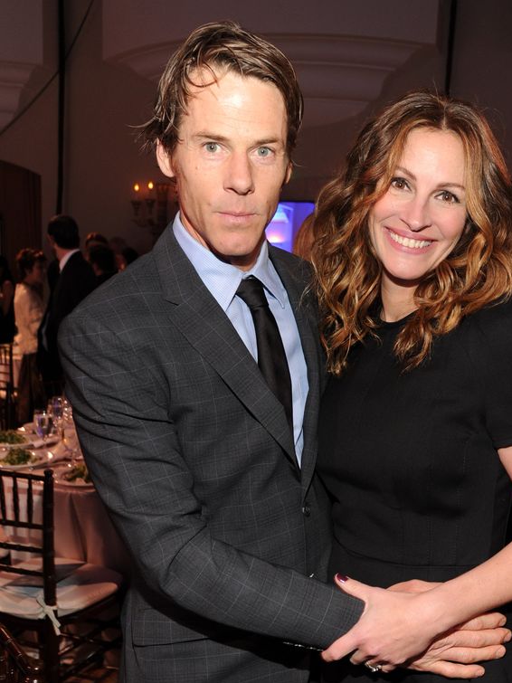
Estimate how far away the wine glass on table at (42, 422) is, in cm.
425.8
